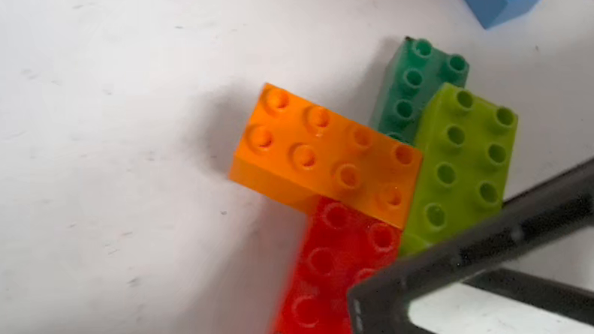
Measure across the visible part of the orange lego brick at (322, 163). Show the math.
Actual span ≈ 6.2 cm
Opposite edges: (245, 130), (410, 202)
Apparent span = √((410 - 245)² + (202 - 130)²) = 180 px
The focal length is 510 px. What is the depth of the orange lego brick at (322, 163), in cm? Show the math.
Depth = focal length · actual span / apparent span = 510 · 6.2 / 180 = 17.6 cm
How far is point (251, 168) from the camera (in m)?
0.181
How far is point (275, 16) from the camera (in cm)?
24.3
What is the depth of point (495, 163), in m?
0.184
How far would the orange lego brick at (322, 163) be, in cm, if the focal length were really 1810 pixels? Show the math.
Depth = focal length · actual span / apparent span = 1810 · 6.2 / 180 = 62.3 cm
